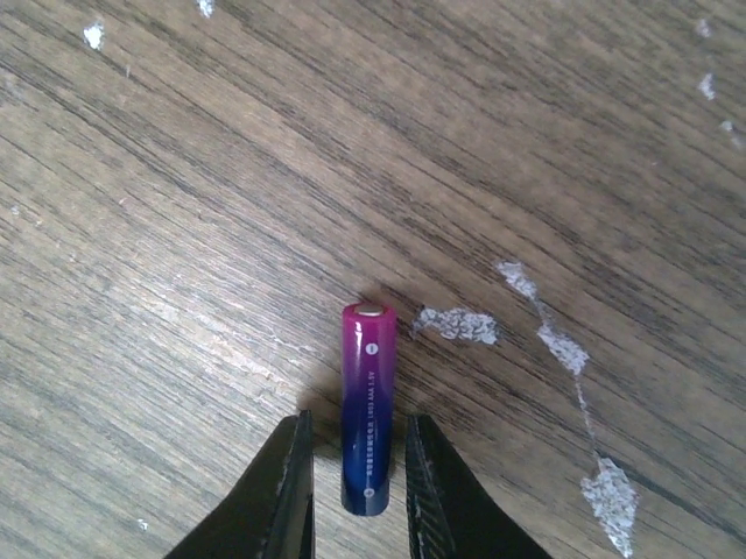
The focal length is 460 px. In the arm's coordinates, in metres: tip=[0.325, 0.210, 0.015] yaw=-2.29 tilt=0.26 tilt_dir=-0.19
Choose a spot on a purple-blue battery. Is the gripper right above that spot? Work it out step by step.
Purple-blue battery: at (368, 325)
Going straight down, the gripper lands at: (378, 443)
Offset right in the picture: about -0.001 m
Offset up in the picture: about 0.028 m
Picture right, in the arm's axes = (cos(yaw), sin(yaw)) = (cos(-2.29), sin(-2.29)) = (-0.659, -0.752)
Picture up, in the arm's axes = (-sin(yaw), cos(yaw)) = (0.752, -0.659)
Move = offset right * picture right + offset up * picture up = -0.001 * (-0.659, -0.752) + 0.028 * (0.752, -0.659) = (0.022, -0.018) m
Target = tip + move = (0.325, 0.210) + (0.022, -0.018) = (0.347, 0.192) m
Distance to move = sqrt(0.022^2 + (-0.018)^2) = 0.028 m
Lined up (within 0.02 m)? 0.028 >= 0.02, so no
